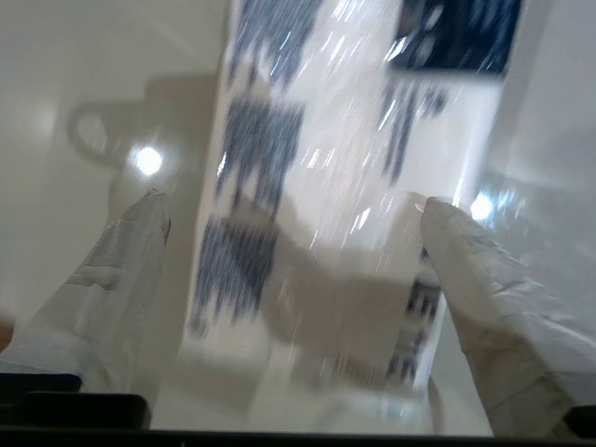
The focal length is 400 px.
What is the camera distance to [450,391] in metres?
0.22

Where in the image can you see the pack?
(334, 156)

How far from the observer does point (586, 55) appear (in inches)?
7.88

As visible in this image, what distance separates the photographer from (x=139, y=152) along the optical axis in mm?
215

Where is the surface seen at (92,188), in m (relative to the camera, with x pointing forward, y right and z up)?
(0.219, -0.116, 0.020)

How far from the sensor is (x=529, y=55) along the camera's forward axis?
7.96 inches

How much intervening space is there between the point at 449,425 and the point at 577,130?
0.527 ft

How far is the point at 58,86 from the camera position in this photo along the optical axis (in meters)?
0.21

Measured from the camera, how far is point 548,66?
0.663ft

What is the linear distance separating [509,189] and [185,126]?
0.553 feet

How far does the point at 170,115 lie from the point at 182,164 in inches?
1.07

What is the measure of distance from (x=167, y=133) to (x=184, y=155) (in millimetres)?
15

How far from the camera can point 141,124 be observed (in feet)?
0.70

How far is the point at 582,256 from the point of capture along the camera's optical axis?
0.21m

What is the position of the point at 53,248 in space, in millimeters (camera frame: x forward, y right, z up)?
(223, -143, -14)
